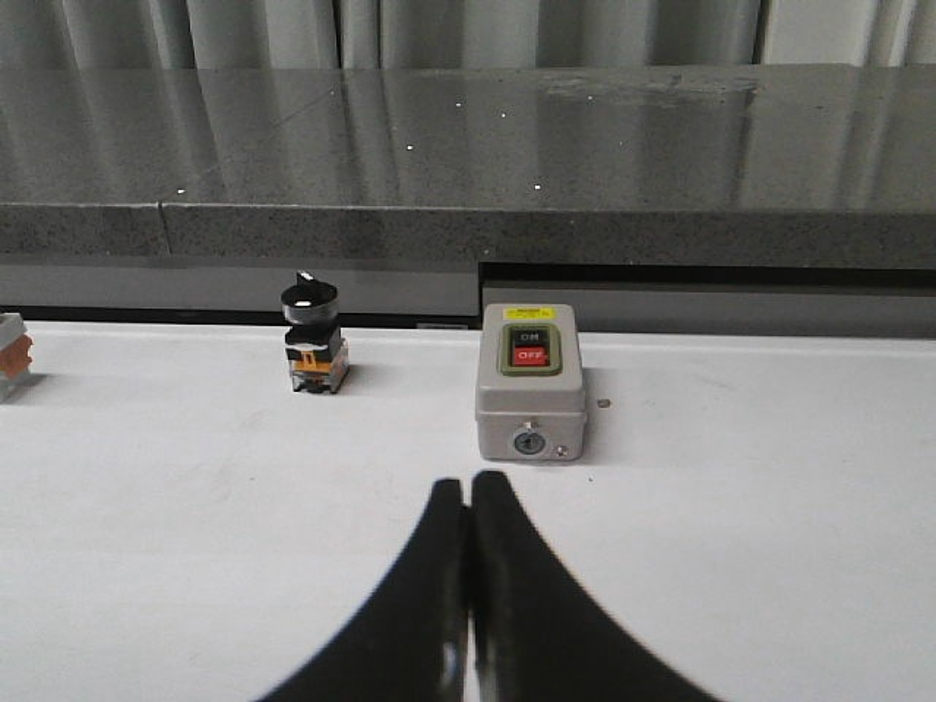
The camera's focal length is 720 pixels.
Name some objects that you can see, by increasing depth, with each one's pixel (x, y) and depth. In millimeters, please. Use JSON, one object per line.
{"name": "gray switch box", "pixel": [530, 399], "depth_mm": 376}
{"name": "black orange electrical connector", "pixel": [316, 350], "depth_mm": 444}

